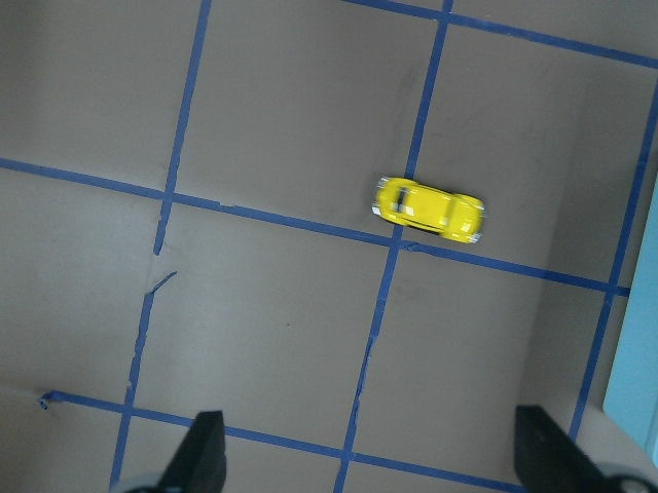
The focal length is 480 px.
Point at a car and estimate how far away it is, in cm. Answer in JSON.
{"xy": [405, 202], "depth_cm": 49.1}
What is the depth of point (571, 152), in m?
0.505
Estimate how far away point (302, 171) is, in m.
0.506
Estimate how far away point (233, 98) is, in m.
0.500
